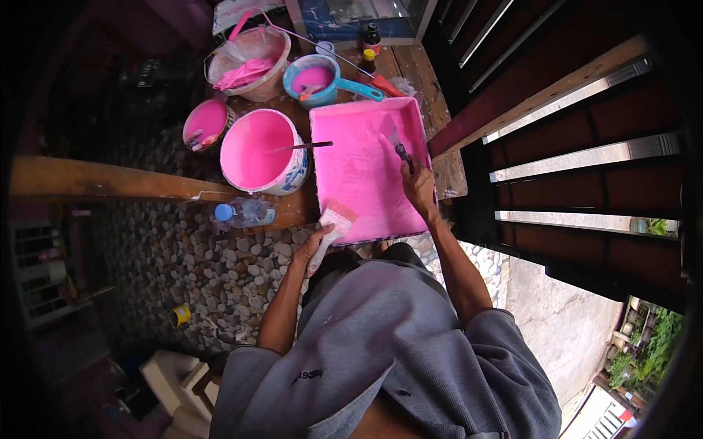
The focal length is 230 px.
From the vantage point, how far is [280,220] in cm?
60.8

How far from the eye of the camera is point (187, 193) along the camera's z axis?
1.179 ft

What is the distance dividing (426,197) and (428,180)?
4.0 cm

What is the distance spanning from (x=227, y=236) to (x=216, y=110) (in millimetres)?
372

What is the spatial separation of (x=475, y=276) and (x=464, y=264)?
1.30 inches

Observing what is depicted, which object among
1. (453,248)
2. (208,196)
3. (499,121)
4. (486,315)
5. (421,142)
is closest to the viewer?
(499,121)

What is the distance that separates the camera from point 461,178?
1.959 feet

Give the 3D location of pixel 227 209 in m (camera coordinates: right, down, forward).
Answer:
(-0.233, -0.028, 0.371)

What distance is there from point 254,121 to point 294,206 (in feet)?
0.83

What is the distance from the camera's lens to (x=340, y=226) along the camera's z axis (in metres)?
0.52

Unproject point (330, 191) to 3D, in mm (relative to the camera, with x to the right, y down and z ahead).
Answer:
(-55, -81, 550)

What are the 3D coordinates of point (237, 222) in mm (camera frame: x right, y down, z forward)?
(-267, -4, 476)

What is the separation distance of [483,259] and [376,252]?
81.1 cm

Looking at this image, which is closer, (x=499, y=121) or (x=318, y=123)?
(x=499, y=121)

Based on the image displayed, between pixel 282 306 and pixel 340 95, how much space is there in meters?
0.57

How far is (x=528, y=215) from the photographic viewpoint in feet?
4.79

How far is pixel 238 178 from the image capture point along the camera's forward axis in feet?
1.53

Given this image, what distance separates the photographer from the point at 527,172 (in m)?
1.40

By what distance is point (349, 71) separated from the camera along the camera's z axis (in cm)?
57.7

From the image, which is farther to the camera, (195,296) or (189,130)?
(195,296)

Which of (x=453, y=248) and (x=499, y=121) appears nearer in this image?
(x=499, y=121)

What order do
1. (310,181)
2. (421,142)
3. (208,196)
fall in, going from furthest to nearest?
(310,181) → (421,142) → (208,196)

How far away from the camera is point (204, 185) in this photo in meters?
0.42
